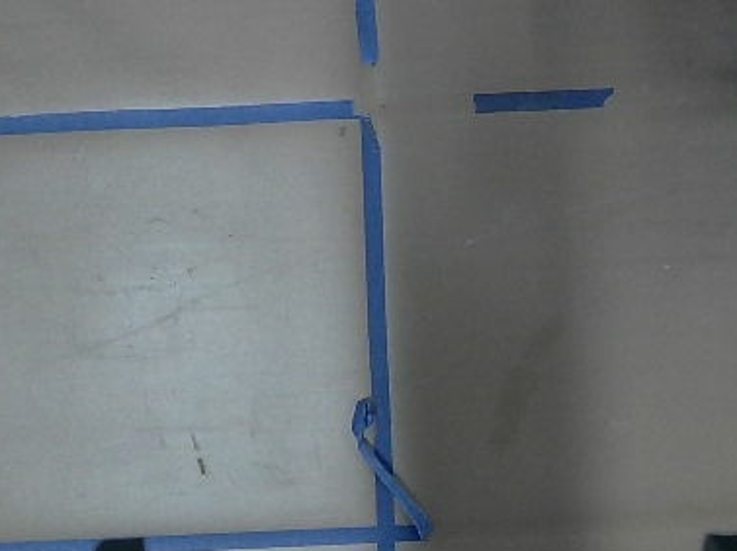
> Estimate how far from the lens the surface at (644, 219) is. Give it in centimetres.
About 48.9 centimetres
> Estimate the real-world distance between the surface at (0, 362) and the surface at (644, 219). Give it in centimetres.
About 36.0 centimetres
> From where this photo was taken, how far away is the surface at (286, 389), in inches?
About 19.9 inches
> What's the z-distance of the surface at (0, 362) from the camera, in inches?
About 19.7 inches
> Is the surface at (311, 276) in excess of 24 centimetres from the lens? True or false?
True
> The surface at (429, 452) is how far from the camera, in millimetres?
About 513 millimetres
